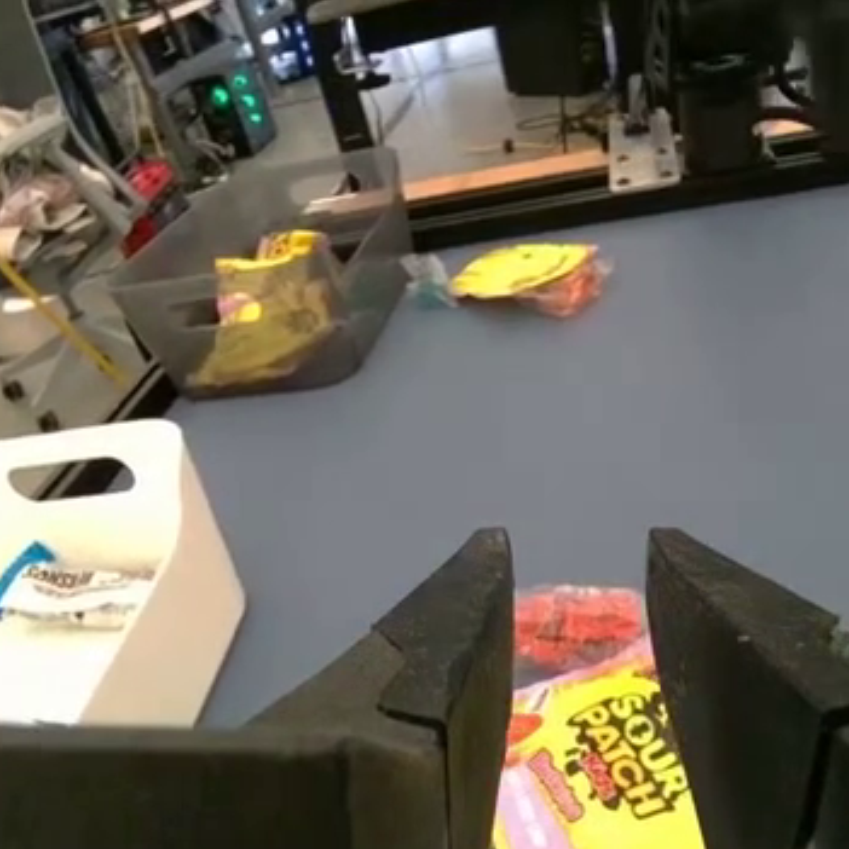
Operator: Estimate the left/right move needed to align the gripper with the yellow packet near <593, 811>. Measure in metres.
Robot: Close to 0.012 m to the right.
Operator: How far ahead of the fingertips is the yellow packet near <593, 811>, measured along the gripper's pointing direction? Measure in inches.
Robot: 2.7 in or so.
